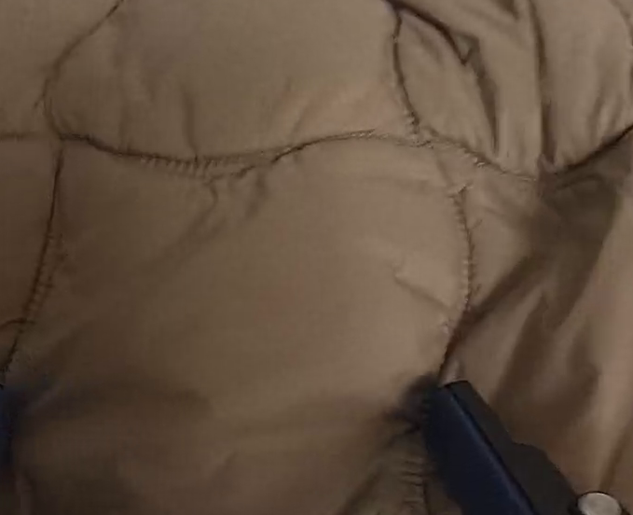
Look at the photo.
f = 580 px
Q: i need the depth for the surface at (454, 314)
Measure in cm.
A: 12.2 cm
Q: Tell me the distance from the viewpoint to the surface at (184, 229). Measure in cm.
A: 11.8 cm
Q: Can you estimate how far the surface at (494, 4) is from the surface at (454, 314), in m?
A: 0.111 m
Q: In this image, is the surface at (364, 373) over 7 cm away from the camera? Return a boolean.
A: true
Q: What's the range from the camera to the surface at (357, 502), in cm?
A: 10.1 cm
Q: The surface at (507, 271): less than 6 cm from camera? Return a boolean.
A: false
